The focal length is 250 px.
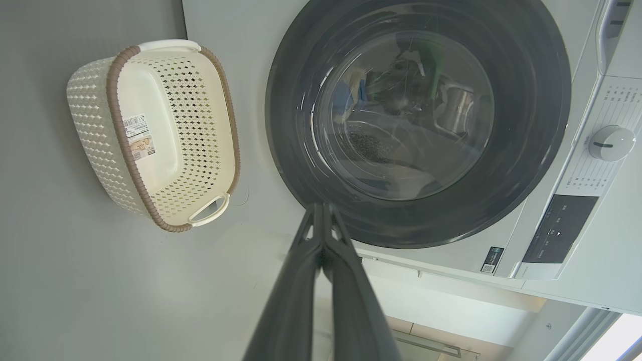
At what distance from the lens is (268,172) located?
1.748 ft

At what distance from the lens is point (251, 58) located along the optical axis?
44.7 cm
